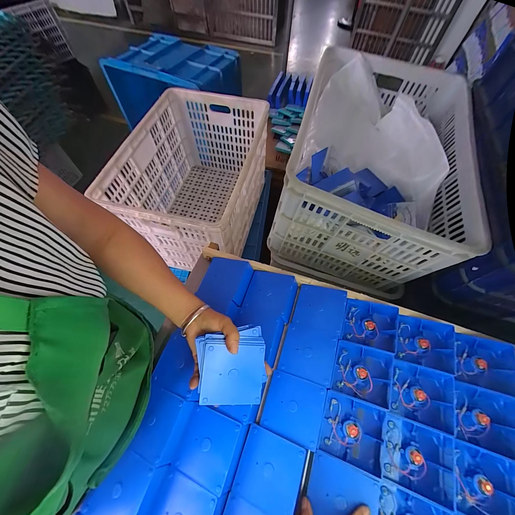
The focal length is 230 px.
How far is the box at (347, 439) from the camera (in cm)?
38.5
